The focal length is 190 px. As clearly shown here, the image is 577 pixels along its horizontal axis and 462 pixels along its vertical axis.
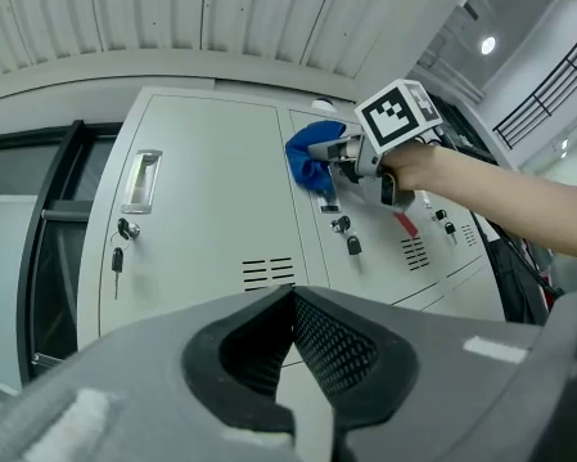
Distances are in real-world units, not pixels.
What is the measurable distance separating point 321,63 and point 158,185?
1.56 metres

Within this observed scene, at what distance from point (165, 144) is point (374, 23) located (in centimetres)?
160.2

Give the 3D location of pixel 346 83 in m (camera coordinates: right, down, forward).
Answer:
(0.477, -1.182, 1.248)

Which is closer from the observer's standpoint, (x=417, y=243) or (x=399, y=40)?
(x=417, y=243)

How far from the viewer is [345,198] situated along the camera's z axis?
13.16 inches

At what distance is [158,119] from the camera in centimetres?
26.2

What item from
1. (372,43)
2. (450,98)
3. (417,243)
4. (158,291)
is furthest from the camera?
(450,98)

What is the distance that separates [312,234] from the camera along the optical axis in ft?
0.95

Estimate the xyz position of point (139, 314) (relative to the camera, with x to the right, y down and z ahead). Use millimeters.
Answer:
(-164, 100, 185)

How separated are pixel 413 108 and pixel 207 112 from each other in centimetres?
33.2

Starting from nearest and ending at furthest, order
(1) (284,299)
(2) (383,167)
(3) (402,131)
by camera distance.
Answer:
(1) (284,299) → (3) (402,131) → (2) (383,167)

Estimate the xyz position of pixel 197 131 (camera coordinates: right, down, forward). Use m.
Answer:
(-0.156, -0.162, 0.280)

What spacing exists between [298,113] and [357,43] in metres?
1.32

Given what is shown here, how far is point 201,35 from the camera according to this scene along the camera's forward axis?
0.78m

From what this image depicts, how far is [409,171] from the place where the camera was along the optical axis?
214mm

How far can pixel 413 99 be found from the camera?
0.15 metres

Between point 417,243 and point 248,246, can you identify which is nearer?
point 248,246

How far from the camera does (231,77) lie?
0.97 meters

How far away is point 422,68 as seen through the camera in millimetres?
2829

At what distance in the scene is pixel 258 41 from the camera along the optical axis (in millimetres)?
914

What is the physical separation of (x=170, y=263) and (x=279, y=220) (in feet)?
0.50

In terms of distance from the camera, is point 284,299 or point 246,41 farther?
point 246,41

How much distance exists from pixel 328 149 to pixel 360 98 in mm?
1485
